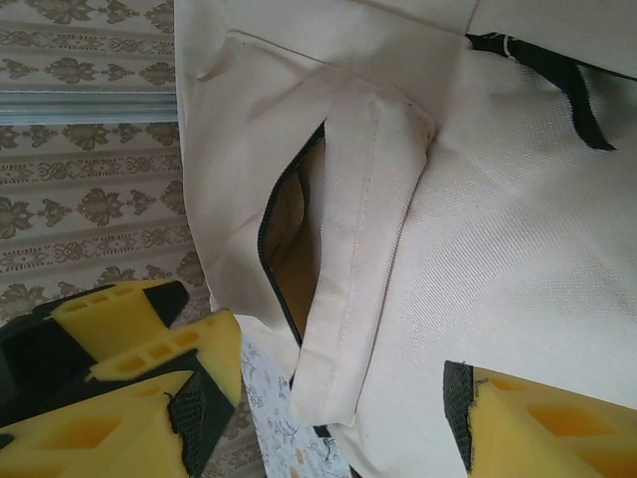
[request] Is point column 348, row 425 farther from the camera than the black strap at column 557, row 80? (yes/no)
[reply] yes
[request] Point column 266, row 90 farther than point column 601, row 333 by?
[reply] 95 millimeters
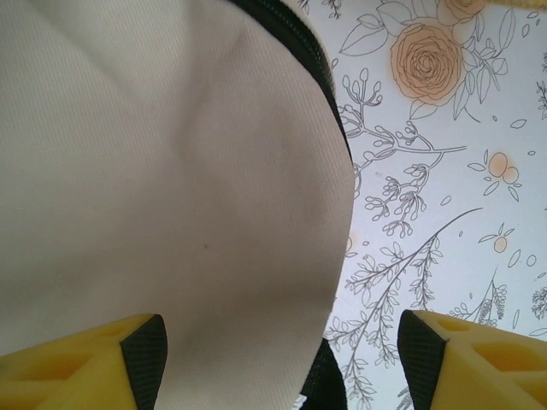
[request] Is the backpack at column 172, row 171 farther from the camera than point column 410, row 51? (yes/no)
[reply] no
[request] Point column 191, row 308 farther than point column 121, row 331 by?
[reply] 49 millimeters
